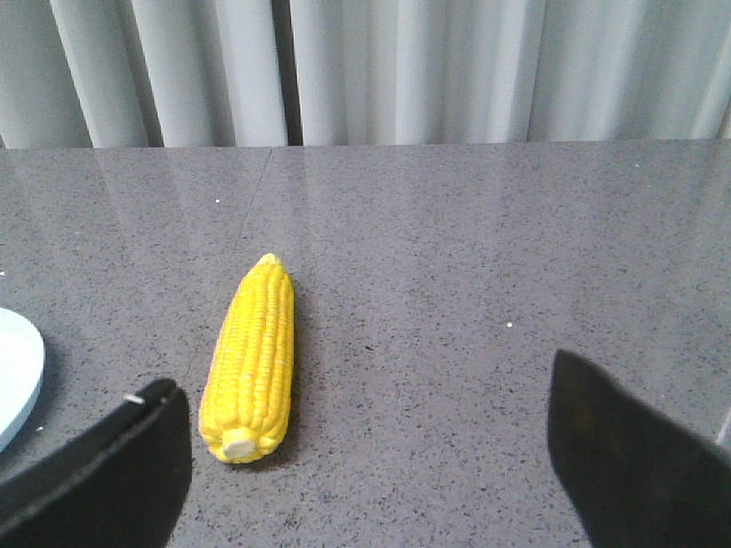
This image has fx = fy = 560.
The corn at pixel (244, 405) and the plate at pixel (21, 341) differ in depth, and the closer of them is the corn.
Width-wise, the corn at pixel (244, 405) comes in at 4.6 centimetres.
